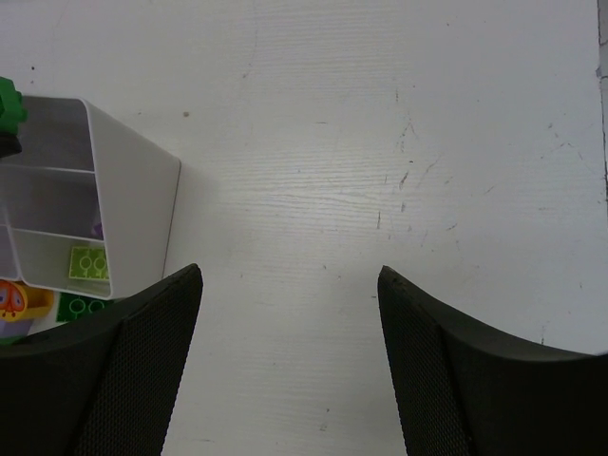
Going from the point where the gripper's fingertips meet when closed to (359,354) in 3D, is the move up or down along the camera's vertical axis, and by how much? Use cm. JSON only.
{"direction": "down", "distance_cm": 9.2}

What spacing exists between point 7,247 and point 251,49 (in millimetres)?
296

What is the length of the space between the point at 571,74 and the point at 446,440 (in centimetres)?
36.5

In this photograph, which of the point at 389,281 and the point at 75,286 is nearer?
the point at 389,281

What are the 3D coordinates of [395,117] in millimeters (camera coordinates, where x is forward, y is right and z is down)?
(348, 86, -109)

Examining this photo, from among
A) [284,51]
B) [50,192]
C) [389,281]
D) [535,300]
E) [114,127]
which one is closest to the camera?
[389,281]

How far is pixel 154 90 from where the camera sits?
40.2cm

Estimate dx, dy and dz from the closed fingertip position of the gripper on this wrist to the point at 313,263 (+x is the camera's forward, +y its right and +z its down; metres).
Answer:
(0.200, 0.015, 0.012)

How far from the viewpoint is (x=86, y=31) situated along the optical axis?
0.43 meters

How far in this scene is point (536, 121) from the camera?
1.063 feet

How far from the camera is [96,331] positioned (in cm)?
8.2

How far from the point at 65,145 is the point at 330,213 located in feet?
0.84

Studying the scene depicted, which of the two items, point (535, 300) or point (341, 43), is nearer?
point (535, 300)

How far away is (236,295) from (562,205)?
302 mm

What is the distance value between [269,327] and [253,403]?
7.2 centimetres

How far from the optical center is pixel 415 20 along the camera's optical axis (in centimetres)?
35.4

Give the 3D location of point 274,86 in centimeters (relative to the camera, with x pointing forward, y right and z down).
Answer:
(37.5, -3.1, -14.8)

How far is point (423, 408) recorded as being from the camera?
0.310ft

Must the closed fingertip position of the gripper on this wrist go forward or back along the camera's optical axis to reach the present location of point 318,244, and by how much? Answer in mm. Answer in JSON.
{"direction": "forward", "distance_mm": 200}

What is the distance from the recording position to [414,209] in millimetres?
336

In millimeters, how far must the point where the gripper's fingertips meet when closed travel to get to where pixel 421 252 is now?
213

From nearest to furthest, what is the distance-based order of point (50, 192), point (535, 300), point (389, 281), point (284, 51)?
point (389, 281) < point (535, 300) < point (50, 192) < point (284, 51)

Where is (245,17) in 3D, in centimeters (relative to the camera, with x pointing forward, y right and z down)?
(38.9, -6.2, -22.8)

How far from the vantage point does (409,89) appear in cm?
34.8

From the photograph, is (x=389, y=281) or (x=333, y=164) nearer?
(x=389, y=281)

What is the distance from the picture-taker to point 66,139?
345mm

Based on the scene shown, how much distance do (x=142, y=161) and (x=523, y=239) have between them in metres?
0.34
